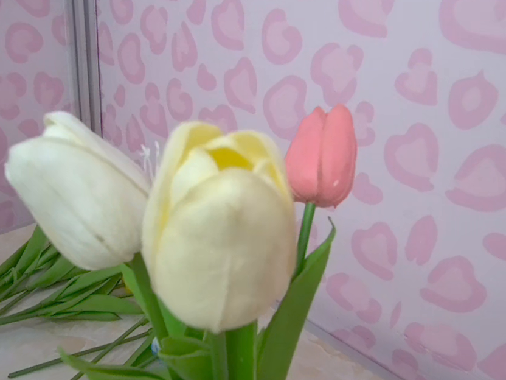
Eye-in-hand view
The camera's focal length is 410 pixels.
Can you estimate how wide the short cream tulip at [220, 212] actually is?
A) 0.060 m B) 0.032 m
B)
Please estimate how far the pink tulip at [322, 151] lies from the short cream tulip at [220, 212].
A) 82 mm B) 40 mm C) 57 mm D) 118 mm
D)
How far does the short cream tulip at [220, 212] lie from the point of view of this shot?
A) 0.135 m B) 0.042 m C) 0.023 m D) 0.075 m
D)
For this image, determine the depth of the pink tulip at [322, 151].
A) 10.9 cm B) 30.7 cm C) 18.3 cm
C)
